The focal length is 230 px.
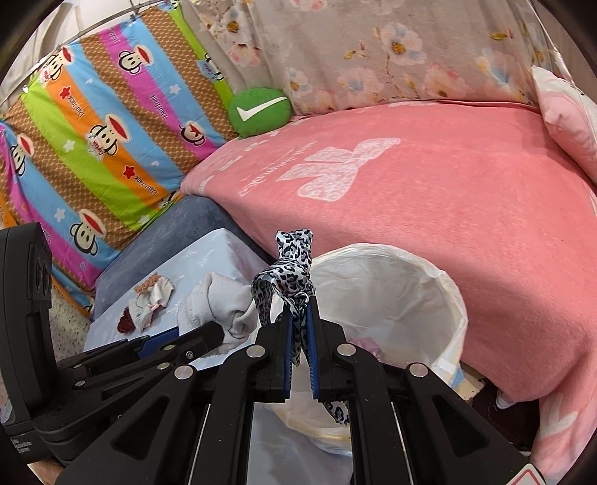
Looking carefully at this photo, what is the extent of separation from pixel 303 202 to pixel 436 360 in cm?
33.3

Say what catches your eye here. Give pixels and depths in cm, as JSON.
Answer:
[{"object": "leopard-print ribbon", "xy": [289, 269], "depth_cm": 12.3}, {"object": "sock", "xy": [218, 304], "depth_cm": 15.1}, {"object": "bin", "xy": [422, 299], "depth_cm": 27.6}]

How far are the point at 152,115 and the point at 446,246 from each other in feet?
4.028

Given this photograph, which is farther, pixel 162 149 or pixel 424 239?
pixel 162 149

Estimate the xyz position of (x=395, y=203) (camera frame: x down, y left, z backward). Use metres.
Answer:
(-0.070, -0.141, -0.317)

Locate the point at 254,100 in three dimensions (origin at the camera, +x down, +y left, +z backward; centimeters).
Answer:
(-81.9, 24.8, -105.4)

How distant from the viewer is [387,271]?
1.018 feet

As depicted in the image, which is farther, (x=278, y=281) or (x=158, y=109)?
(x=158, y=109)

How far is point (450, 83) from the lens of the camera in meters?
0.485

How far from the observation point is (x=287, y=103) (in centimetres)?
106.9

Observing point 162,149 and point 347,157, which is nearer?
point 347,157

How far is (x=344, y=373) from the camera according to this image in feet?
0.229

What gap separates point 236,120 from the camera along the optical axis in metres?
1.109

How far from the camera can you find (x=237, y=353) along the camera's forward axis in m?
0.075

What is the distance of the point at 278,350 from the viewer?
0.080 metres

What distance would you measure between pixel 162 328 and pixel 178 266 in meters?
0.189

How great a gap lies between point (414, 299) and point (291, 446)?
0.811 ft

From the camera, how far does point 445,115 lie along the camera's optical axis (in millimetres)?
470
